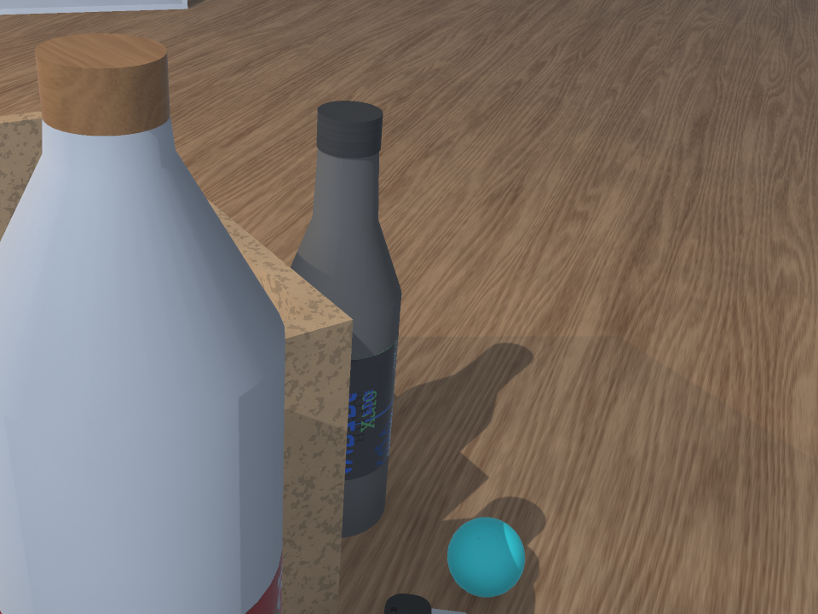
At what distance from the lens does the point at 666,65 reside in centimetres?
145.5

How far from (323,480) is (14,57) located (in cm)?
100.9

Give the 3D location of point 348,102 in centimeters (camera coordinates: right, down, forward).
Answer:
(-2.9, -9.6, 46.8)

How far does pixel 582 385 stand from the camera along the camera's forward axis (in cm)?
69.6

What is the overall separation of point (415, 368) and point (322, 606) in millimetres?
239

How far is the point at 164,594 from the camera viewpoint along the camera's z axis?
267 mm

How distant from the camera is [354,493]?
53.3 centimetres

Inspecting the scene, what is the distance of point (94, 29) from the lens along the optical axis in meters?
1.398

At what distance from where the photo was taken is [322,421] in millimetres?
431

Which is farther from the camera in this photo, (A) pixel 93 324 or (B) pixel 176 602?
(B) pixel 176 602

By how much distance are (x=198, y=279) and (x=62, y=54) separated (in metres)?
0.061

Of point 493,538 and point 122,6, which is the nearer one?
point 493,538

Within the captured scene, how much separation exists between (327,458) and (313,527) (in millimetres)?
38

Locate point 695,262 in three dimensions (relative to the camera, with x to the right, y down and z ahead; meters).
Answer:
(0.253, -0.039, 0.883)

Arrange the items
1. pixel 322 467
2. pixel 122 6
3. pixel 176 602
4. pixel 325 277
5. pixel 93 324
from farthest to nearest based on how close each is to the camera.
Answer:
pixel 122 6, pixel 325 277, pixel 322 467, pixel 176 602, pixel 93 324

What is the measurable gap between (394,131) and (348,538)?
25.99 inches

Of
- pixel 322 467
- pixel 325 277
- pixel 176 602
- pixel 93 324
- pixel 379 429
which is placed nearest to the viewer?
pixel 93 324

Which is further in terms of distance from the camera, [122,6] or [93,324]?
[122,6]

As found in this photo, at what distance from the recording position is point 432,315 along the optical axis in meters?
0.766

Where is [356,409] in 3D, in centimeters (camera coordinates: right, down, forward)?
(-2.6, 5.2, 50.6)

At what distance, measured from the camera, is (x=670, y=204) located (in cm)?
99.5

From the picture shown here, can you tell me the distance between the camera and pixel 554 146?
1118 millimetres

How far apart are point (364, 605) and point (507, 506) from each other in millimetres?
115
